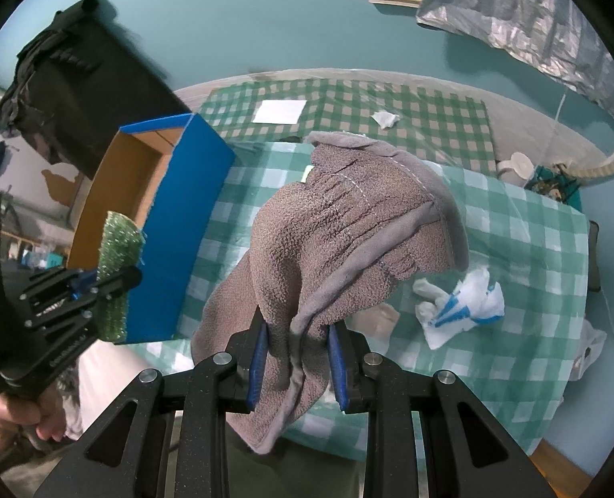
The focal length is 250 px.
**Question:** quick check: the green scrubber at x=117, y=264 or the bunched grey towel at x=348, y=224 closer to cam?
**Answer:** the bunched grey towel

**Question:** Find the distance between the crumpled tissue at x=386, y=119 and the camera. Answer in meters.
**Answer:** 0.668 m

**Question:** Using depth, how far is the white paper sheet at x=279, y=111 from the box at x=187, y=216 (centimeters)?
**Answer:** 68.0 cm

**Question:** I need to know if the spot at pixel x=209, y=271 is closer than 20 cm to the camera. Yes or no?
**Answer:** no

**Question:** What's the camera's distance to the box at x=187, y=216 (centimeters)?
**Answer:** 29.7 cm

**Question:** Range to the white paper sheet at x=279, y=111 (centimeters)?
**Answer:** 79.5 cm

